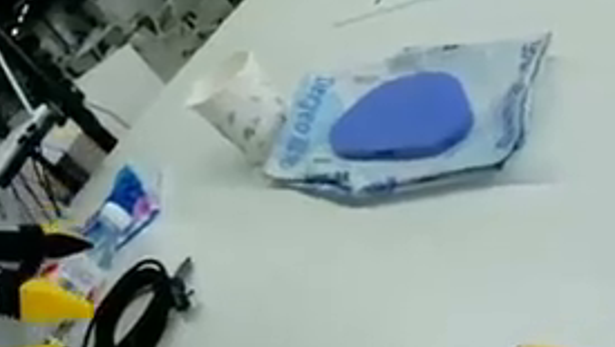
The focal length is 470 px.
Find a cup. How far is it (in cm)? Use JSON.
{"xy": [233, 99], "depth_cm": 37.4}
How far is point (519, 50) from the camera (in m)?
0.271
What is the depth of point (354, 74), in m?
0.385
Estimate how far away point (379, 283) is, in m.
0.238
